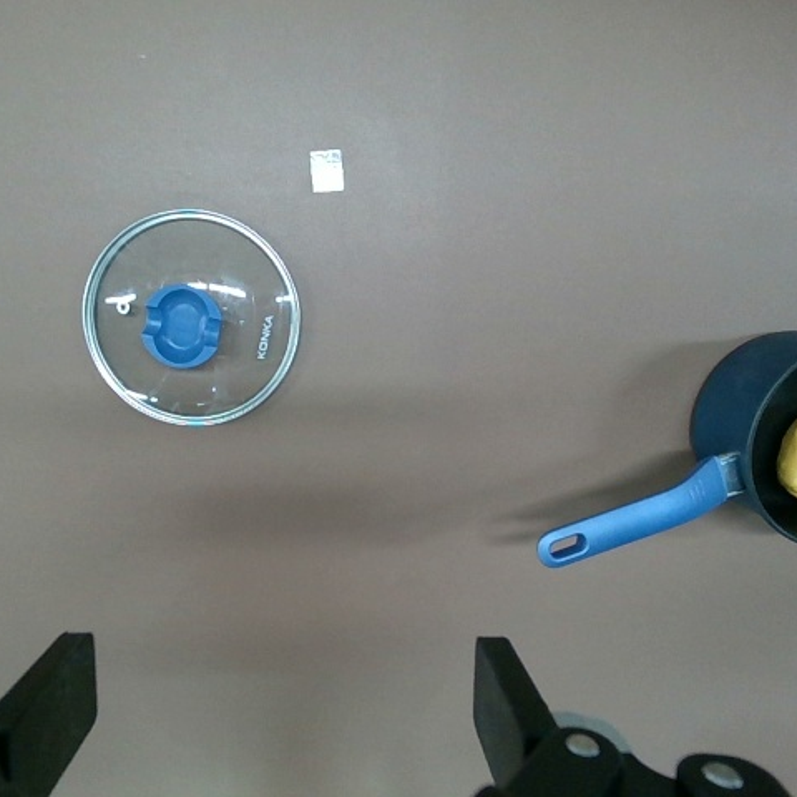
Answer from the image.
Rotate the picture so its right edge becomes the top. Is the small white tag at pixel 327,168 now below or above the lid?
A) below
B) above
B
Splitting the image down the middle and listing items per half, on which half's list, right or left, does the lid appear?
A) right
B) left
B
